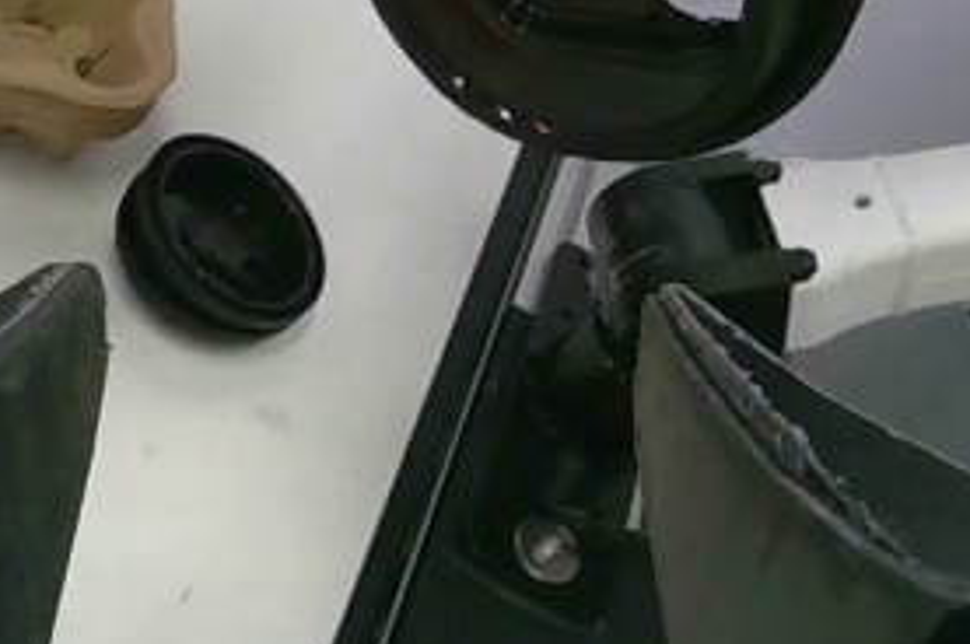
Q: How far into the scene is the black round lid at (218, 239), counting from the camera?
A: 0.573 meters
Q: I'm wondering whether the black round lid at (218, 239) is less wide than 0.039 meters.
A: nope
